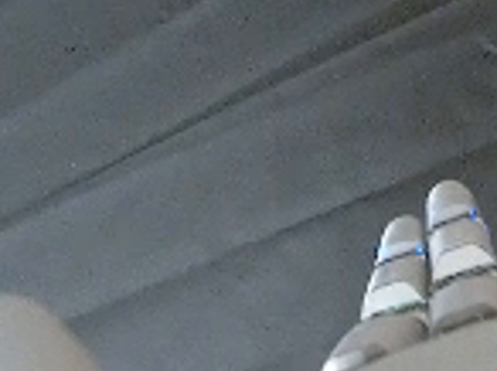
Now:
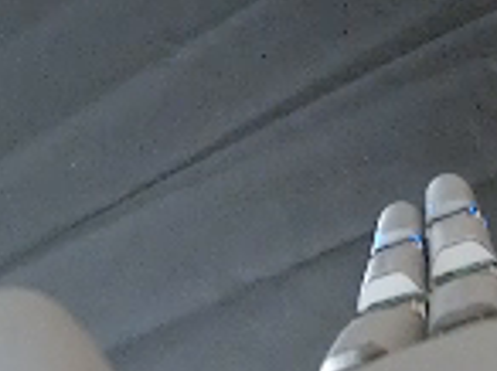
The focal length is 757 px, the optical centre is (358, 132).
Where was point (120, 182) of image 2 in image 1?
[113, 145]
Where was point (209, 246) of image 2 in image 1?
[198, 210]
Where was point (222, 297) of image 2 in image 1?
[210, 260]
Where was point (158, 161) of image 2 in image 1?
[150, 126]
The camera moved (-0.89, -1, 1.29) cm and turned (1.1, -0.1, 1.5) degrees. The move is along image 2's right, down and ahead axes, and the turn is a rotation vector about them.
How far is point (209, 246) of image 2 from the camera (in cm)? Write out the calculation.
Same point in image 1: (198, 210)
Lens distortion: small, but non-square pixels can throw off triangulation
Depth ≈ 58.9 cm
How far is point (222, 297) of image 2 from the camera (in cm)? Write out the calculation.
Same point in image 1: (210, 260)
Lens distortion: small, but non-square pixels can throw off triangulation
Depth ≈ 58.1 cm
